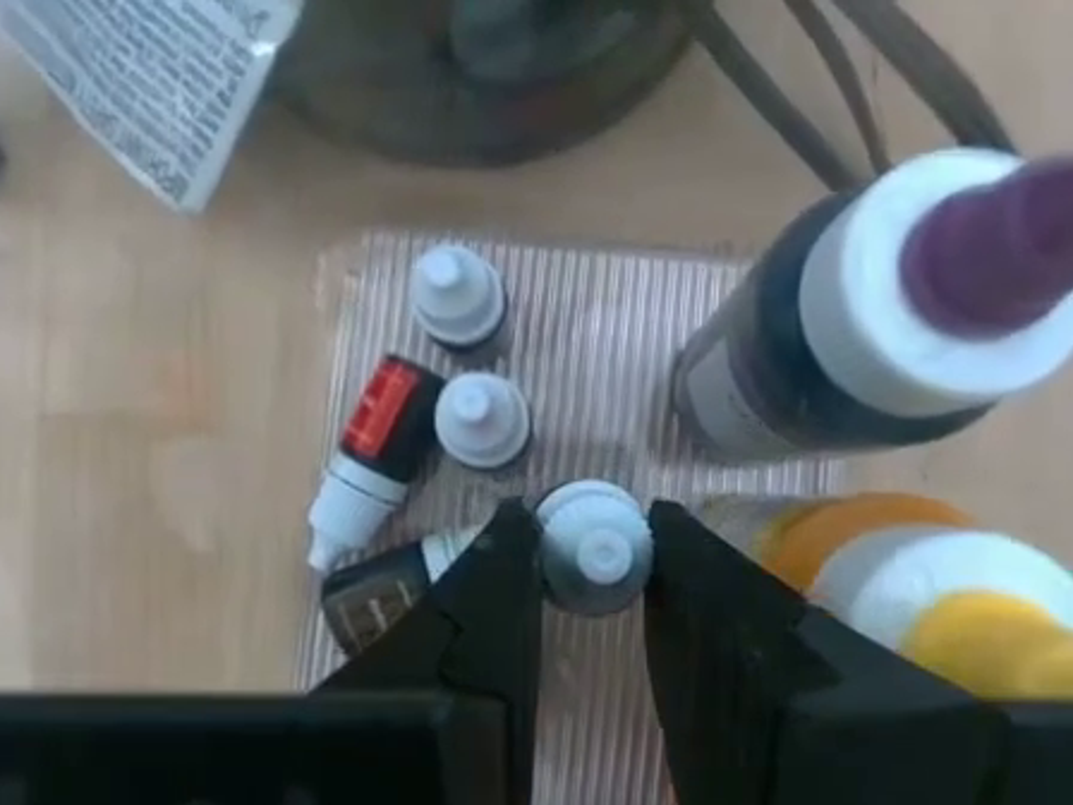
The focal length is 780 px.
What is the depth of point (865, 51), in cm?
18.5
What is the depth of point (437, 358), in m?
0.183
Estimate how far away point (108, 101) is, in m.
0.172
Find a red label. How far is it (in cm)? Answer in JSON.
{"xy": [365, 444], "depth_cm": 16.2}
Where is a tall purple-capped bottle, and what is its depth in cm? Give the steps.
Position in the image: (947, 264)
Edge pixels: (886, 177), (990, 405)
Size in the image = √((990 − 886)² + (405 − 177)²) = 251 px
True size ≈ 2.7 cm
Depth = focal length × true size ÷ size in the image = 780 × 2.7 ÷ 251 = 8.4 cm
